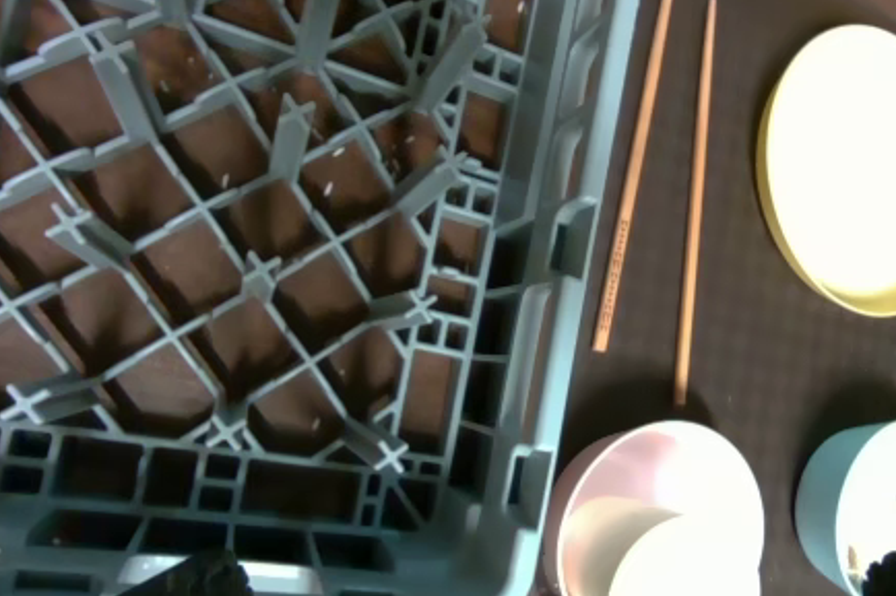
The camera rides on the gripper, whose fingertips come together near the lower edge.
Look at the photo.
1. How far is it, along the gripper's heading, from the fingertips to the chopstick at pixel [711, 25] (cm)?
About 36.5 cm.
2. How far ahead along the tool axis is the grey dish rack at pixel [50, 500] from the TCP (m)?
About 0.132 m.
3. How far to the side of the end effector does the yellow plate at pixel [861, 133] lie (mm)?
205 mm to the right.
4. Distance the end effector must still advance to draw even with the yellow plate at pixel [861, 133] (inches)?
About 15.2 in.
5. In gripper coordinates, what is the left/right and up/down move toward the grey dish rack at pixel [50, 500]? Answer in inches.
7.5 in to the left and 3.5 in down.
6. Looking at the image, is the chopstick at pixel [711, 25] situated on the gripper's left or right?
Right.
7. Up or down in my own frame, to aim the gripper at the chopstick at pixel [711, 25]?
Up.
